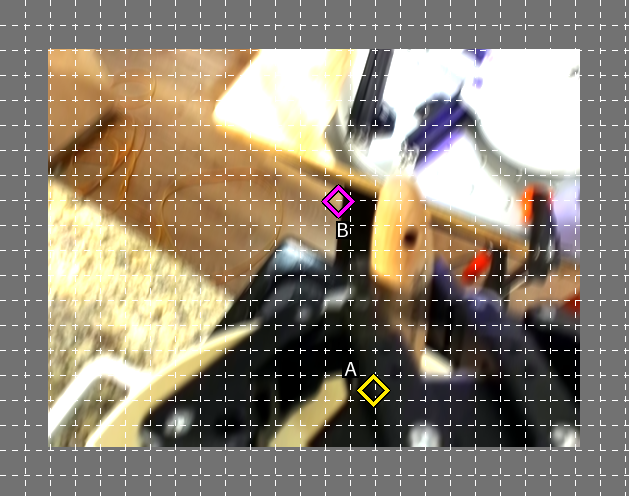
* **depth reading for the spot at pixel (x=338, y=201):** 1.4 m
